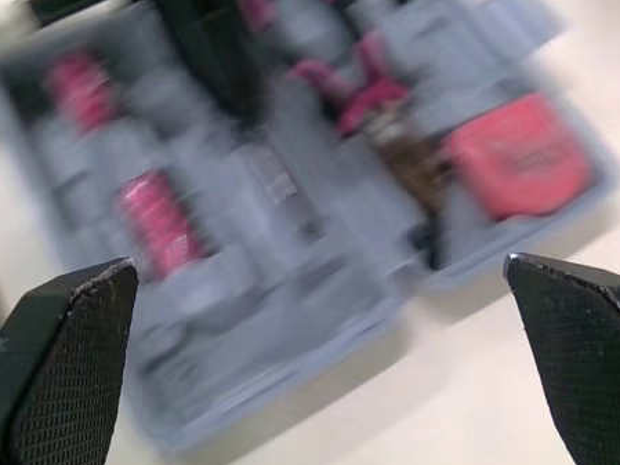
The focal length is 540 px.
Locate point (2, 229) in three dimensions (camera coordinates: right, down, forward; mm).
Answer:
(-137, -1, 232)

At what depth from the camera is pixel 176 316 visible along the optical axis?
0.216 meters

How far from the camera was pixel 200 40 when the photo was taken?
23.2cm

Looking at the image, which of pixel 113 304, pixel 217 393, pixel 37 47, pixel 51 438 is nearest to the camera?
pixel 51 438

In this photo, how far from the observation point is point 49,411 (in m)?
0.062

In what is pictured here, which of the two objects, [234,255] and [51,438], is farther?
[234,255]

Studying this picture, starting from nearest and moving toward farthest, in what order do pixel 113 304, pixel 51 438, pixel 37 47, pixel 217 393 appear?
1. pixel 51 438
2. pixel 113 304
3. pixel 217 393
4. pixel 37 47

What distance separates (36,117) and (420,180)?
18.3cm

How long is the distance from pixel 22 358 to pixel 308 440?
0.562 feet

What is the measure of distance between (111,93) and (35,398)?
0.217 meters

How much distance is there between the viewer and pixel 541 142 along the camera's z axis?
26.0 centimetres

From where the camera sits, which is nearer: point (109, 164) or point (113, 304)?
point (113, 304)

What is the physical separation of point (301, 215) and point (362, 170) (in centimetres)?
3.7

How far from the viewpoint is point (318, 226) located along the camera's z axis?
0.238 meters

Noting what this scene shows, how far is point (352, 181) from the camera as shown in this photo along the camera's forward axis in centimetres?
24.6

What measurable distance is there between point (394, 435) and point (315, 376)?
0.129 ft

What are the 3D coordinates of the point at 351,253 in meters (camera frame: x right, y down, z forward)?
(0.017, 0.009, 0.234)

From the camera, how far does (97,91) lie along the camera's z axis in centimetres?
24.6

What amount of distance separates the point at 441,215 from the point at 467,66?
0.089 m

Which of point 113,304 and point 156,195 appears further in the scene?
point 156,195

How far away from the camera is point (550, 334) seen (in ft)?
0.298

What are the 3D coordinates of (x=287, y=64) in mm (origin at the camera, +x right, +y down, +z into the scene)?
(-11, -84, 267)

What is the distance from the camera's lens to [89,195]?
0.235 m
